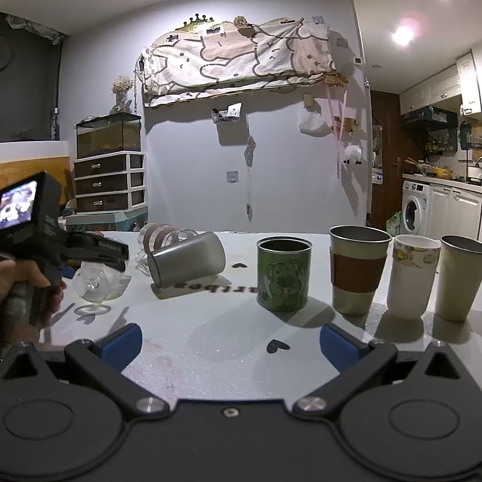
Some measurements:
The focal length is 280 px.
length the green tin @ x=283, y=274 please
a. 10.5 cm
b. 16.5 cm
a
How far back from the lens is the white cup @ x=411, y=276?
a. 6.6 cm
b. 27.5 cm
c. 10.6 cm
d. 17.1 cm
b
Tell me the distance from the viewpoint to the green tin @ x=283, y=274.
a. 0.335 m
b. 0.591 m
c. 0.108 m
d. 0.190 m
a
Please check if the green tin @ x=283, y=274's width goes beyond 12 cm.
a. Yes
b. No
b
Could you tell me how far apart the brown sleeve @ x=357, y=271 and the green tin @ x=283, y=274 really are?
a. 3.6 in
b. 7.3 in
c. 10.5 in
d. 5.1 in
a
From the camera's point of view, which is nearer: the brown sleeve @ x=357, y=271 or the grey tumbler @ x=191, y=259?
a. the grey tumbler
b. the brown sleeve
b
